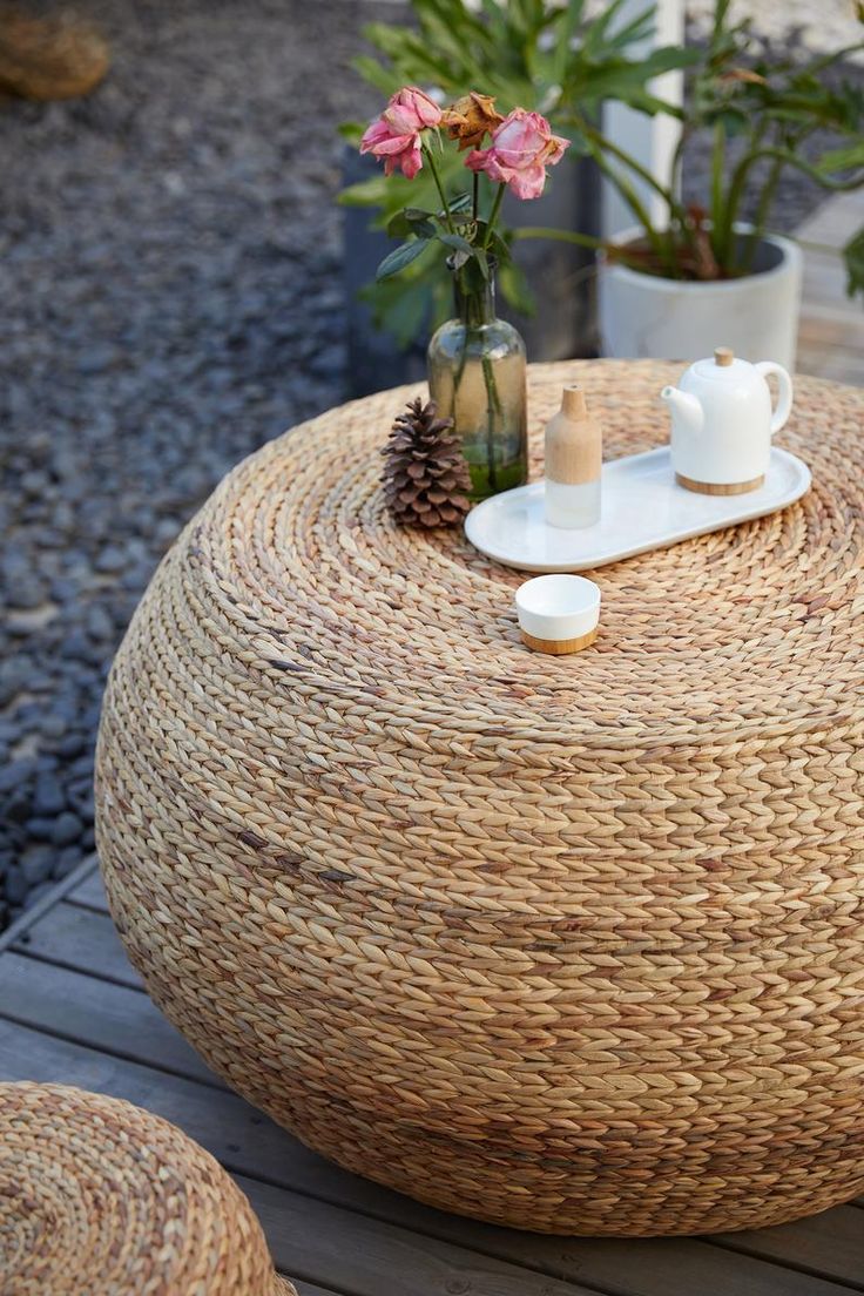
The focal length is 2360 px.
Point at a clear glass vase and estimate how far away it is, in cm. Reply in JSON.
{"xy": [483, 385], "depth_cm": 199.5}
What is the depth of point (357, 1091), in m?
1.738
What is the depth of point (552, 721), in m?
1.711
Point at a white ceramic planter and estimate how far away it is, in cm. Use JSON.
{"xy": [703, 311], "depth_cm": 303.4}
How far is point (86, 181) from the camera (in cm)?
418.5
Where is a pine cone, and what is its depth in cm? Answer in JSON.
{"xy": [425, 470], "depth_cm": 197.0}
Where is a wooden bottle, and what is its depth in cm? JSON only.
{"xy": [573, 463], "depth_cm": 193.8}
